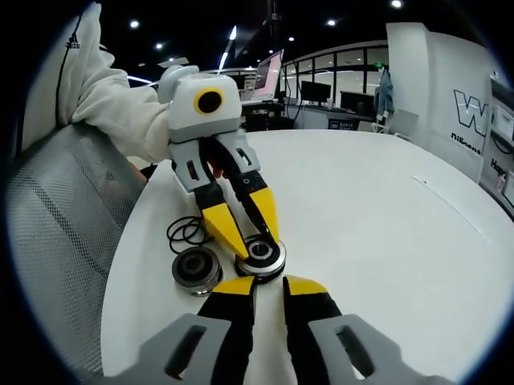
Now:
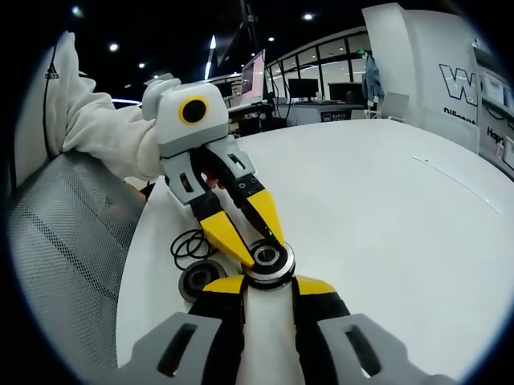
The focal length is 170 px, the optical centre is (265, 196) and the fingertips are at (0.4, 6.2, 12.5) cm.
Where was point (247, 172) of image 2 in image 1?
[253, 169]
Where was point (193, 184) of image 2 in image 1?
[199, 173]
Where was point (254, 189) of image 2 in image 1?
[257, 186]
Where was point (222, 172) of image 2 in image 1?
[228, 166]
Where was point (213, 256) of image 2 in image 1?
[208, 243]
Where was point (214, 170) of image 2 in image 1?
[221, 162]
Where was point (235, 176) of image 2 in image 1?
[241, 171]
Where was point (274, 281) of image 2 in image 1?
[265, 275]
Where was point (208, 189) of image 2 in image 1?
[213, 180]
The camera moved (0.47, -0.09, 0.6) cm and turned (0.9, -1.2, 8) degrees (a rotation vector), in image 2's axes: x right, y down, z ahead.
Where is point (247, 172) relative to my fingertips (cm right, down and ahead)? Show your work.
Match in image 1: (253, 169)
Lens distortion: small
Without the rotation = (253, 169) rotated by (-0.9, 1.2, -8) degrees = (253, 173)
Disparity in x = 253 - 247 = 6 px, too small to triangulate
Depth by eye ≈ 15.2 cm
Right of the camera = (x - centre x) · depth / focal length = (247 - 265) · 15.2 / 170 = -1.6 cm
Down from the camera = (y - centre y) · depth / focal length = (172 - 196) · 15.2 / 170 = -2.1 cm
From the fingertips = (right, down, depth) - fingertips = (-1.6, -2.1, 15.2) - (0.4, 6.2, 12.5) = (-2.0, -8.3, 2.7) cm
Between the fingers? no
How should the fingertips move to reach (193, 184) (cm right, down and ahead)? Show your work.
Match in image 1: (199, 173)
Lens distortion: small
Without the rotation = (199, 173) rotated by (-0.9, 1.2, -8) degrees = (201, 185)
Disparity in x = 201 - 193 = 8 px, too small to triangulate
Depth by eye ≈ 13.5 cm
Right of the camera ≈ -6.1 cm
Down from the camera ≈ -1.0 cm
From the fingertips = (right, down, depth) - fingertips = (-6.1, -1.0, 13.5) - (0.4, 6.2, 12.5) = (-6.5, -7.2, 1.0) cm
Between the fingers? no
